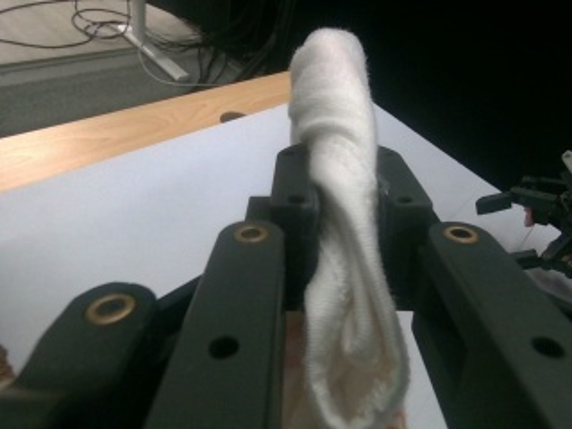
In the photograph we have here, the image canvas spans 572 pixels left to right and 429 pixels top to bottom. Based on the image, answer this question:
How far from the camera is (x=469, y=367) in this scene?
0.200 ft

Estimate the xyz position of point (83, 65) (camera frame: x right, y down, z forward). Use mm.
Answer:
(-891, -658, 1750)

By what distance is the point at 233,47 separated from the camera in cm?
199.2

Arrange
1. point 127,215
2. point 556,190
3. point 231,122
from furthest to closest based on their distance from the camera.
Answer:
1. point 231,122
2. point 556,190
3. point 127,215

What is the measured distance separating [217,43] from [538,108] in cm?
162.3

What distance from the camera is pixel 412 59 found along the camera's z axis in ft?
3.832

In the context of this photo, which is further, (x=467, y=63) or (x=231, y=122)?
(x=467, y=63)

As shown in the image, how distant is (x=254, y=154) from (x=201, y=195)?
0.354 ft

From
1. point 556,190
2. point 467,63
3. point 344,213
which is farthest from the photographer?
point 467,63

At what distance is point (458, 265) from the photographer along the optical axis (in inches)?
2.68

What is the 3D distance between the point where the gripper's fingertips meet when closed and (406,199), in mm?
25

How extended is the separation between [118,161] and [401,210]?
406 millimetres

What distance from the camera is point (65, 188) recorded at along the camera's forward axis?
38.5cm

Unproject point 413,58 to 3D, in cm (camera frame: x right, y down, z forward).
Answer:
(39.1, -47.9, 116.3)

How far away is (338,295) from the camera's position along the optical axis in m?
0.088

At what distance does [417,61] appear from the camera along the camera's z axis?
1156 millimetres

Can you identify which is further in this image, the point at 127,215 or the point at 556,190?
the point at 556,190

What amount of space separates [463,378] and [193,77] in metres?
2.055

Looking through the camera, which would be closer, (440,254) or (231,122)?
(440,254)

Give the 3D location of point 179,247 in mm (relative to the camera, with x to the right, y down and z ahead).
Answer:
(-99, 31, 369)

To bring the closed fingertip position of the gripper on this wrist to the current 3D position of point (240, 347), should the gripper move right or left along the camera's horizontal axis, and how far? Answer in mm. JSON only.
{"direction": "left", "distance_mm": 17}

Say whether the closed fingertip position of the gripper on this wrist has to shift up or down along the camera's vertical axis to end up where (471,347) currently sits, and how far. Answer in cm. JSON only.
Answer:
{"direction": "down", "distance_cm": 2.6}

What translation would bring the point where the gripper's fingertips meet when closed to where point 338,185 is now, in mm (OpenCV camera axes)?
(2, -3, -12)

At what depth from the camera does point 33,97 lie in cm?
151.5

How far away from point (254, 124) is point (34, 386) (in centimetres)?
52.6

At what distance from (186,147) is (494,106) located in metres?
0.916

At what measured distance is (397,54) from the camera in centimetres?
120.1
